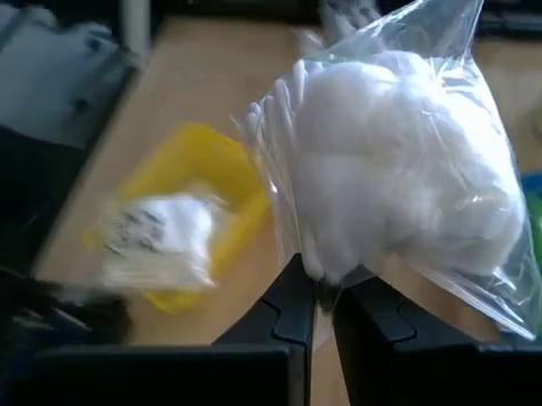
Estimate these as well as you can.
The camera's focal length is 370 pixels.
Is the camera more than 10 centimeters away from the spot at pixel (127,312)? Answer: yes
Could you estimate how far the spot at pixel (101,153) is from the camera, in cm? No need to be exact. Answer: 42 centimeters
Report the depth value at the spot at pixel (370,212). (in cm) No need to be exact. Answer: 9 centimeters
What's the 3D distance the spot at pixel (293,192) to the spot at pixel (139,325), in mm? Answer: 279 millimeters
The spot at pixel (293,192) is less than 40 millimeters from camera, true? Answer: no
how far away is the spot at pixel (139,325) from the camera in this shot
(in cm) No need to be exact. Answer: 33 centimeters
